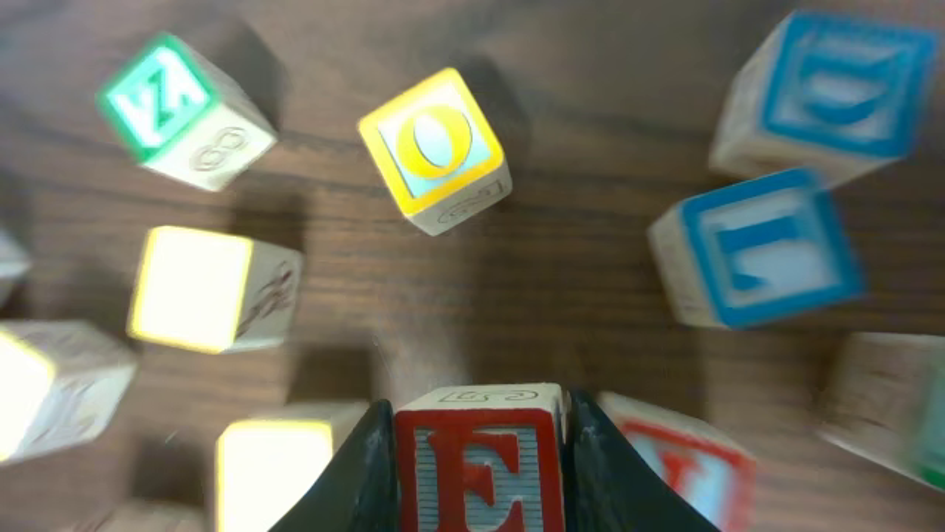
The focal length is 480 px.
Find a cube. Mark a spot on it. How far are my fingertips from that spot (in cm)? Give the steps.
Where the fingertips would meet: at (466, 440), depth ≈ 9.5 cm
Cube: at (217, 280), depth ≈ 12.6 cm
Forward = object depth - fingertip depth = 12.6 - 9.5 = 3.1 cm
Right of the fingertips ≈ -6.6 cm
Down from the fingertips ≈ -3.1 cm
Total distance = sqrt(forward^2 + right^2 + down^2) = sqrt(3.1^2 + (-6.6)^2 + (-3.1)^2) = 7.9 cm
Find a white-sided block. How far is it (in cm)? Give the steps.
Position in the image: (756, 263)
Edges: (733, 184), (772, 319)
Apparent size = sqrt((772 - 733)^2 + (319 - 184)^2) = 141 px
Actual size ≈ 3.1 cm
Depth = focal length * actual size / apparent size = 480 * 3.1 / 141 = 10.6 cm
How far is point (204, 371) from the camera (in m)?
0.16
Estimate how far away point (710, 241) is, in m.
0.11
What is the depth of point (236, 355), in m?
0.16
